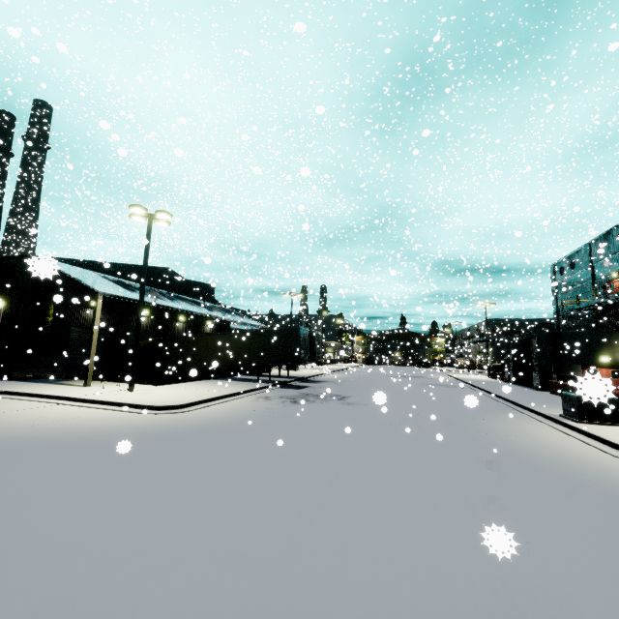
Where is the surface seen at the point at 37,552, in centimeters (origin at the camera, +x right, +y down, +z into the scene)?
(-349, 311, 396)

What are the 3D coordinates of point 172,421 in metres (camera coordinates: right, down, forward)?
(-5.00, 4.08, 11.31)

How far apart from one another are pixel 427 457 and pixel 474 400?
603cm

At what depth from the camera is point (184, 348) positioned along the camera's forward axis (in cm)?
2541

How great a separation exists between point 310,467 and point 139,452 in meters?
4.41

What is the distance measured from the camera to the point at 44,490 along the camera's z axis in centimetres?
564

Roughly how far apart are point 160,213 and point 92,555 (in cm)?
1643

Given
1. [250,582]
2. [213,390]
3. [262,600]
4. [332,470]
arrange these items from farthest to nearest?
1. [213,390]
2. [332,470]
3. [250,582]
4. [262,600]

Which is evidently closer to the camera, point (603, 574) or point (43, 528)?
point (603, 574)

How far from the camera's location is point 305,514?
5.16m

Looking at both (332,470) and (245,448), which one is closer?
(332,470)

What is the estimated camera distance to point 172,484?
6.11m

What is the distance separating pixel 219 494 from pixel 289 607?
2.90 m

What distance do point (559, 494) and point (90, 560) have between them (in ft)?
27.0

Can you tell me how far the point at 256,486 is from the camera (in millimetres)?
6168

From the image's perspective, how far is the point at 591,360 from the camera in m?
24.5

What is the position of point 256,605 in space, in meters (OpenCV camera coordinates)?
(-0.56, 3.13, 3.27)

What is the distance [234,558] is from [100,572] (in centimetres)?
155

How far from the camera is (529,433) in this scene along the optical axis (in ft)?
37.7

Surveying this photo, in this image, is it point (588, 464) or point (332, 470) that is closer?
point (332, 470)

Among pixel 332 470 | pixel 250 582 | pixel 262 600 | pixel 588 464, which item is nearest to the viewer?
pixel 262 600

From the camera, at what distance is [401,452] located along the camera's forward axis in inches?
343

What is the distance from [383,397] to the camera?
219 centimetres
